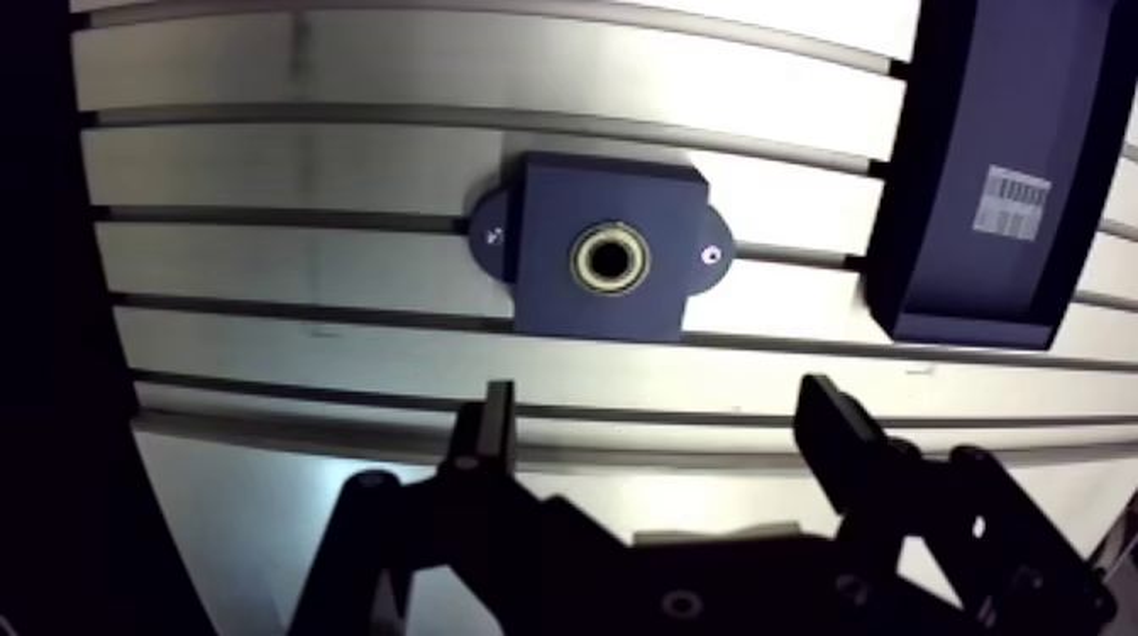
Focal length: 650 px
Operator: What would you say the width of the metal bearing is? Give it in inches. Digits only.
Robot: 1.3
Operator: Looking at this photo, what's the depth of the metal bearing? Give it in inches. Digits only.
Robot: 10.7
